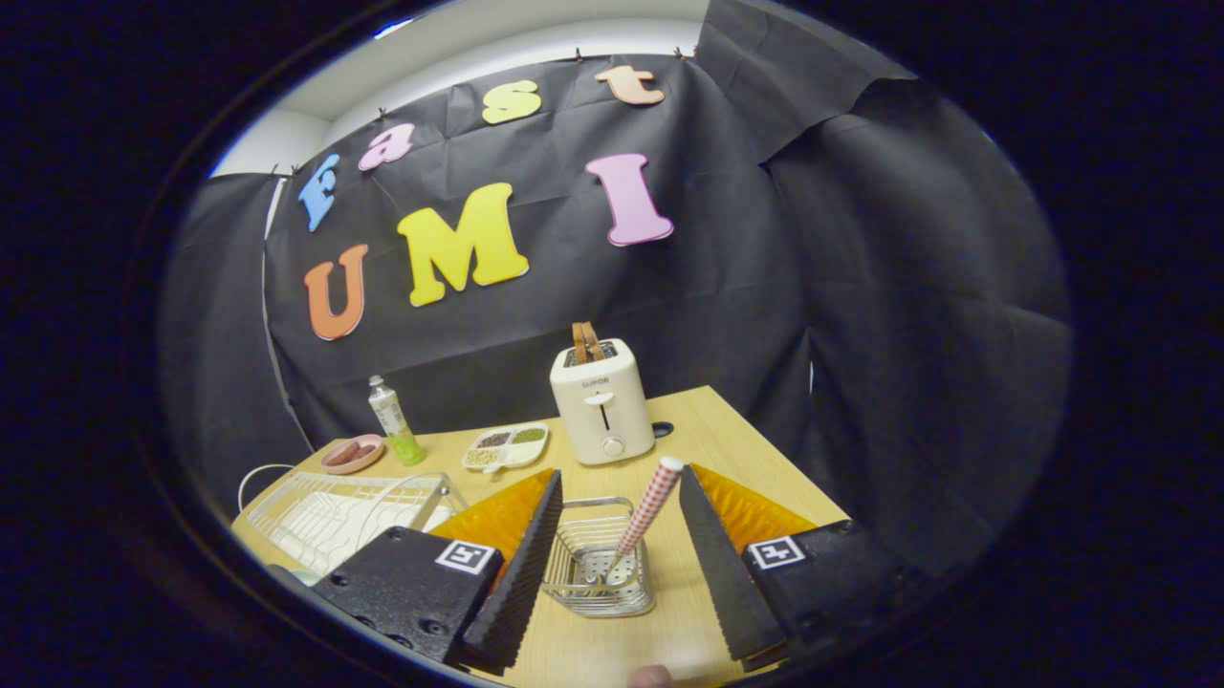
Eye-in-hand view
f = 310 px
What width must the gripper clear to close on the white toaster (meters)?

0.12 m

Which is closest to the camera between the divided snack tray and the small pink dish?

The divided snack tray

